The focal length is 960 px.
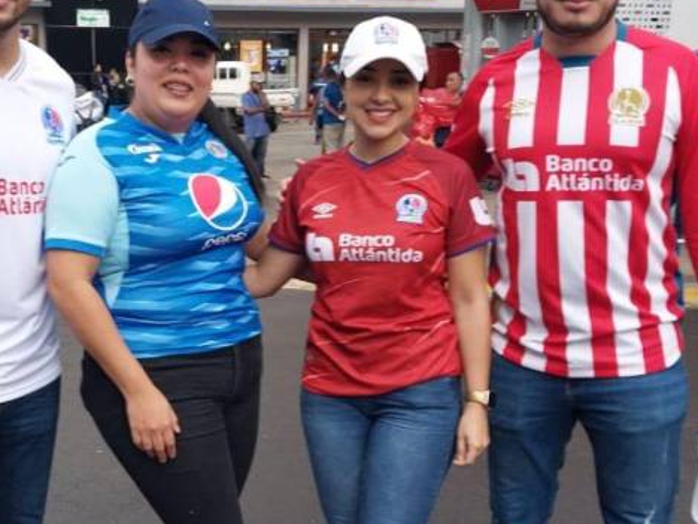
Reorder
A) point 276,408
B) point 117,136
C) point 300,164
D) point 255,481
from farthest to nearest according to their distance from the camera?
1. point 276,408
2. point 255,481
3. point 300,164
4. point 117,136

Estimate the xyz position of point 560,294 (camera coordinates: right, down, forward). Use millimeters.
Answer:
(553, 86, 2526)

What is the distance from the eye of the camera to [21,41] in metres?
2.47

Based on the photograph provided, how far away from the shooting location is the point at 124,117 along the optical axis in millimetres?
2363

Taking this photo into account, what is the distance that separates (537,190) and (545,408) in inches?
23.1

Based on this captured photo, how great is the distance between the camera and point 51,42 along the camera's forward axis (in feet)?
103

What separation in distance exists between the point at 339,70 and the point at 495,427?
3.48ft

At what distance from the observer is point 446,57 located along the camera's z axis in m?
14.6

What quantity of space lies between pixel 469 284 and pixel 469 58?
25.6ft

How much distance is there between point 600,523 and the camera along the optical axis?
394 centimetres

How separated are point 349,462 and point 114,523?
1.79 metres

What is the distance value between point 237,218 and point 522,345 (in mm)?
834

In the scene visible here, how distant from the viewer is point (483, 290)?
2547 millimetres

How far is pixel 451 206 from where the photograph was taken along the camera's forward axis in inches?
97.8

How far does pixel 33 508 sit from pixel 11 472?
0.13 m

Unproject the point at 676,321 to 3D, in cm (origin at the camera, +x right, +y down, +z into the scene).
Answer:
(87, 16, 257)

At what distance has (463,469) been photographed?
4.45m

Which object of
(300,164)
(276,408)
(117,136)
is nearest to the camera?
(117,136)

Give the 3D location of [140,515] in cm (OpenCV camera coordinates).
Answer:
(-86, 105, 398)

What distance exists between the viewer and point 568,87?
2486mm

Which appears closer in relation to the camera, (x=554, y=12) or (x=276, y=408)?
(x=554, y=12)

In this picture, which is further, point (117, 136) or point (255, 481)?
point (255, 481)

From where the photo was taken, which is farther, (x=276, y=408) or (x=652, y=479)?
(x=276, y=408)
